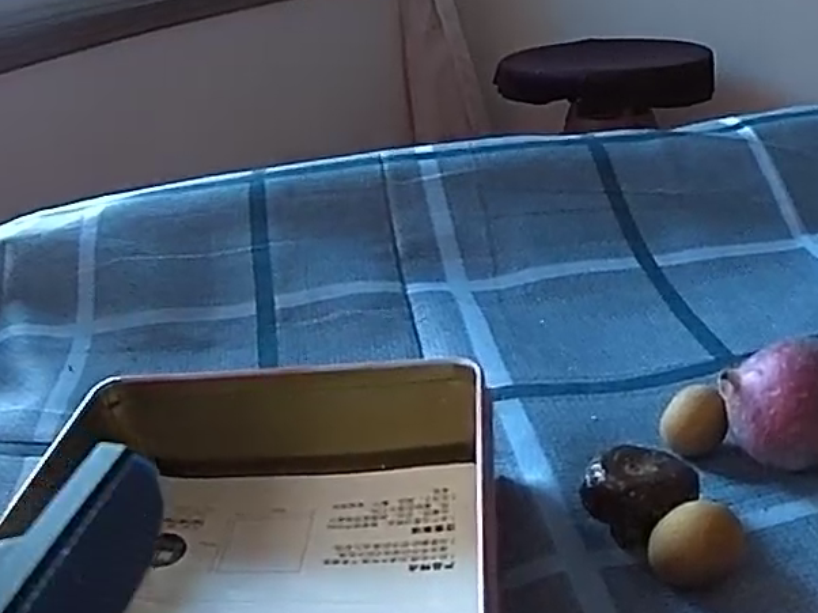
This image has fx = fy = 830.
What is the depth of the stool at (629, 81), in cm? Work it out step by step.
True size: about 57.0 cm
Endpoints: (500, 91), (714, 76)
Size in the image = sqrt((714 - 500)^2 + (91 - 76)^2) = 215 px
Depth = focal length * true size / size in the image = 830 * 57.0 / 215 = 220.0 cm
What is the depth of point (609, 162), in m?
0.504
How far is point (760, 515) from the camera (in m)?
0.261
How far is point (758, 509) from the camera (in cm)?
26.4
